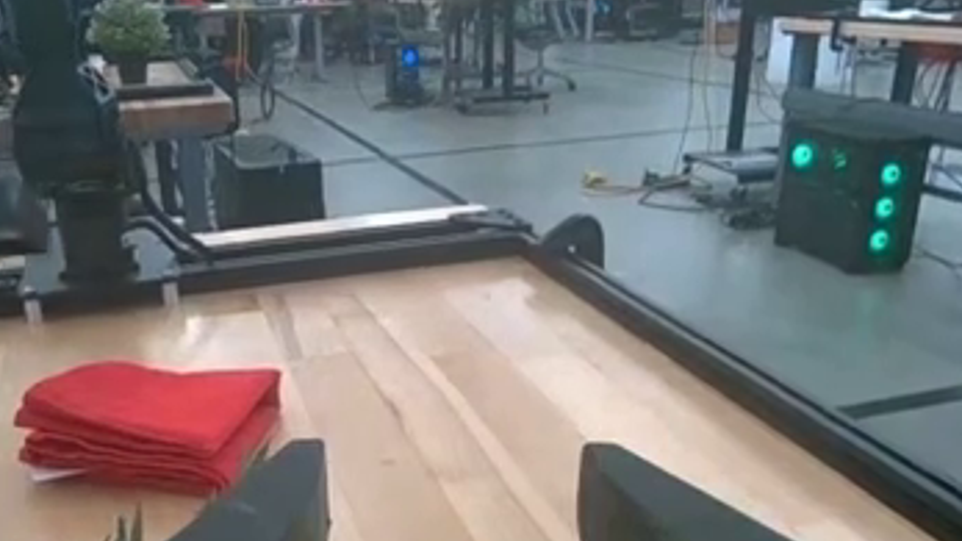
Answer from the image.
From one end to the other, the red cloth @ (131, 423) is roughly 14 cm.
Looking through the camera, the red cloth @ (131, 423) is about 48 cm away.
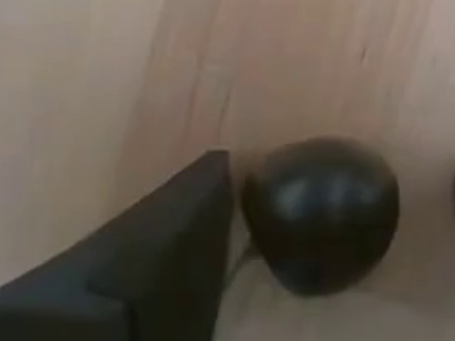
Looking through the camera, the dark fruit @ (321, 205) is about 10 cm away.
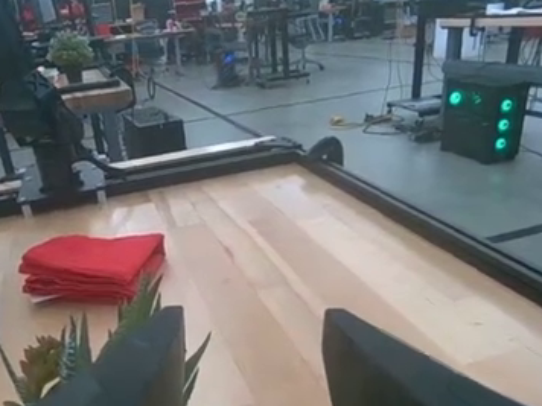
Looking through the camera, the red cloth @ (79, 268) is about 47 cm away.
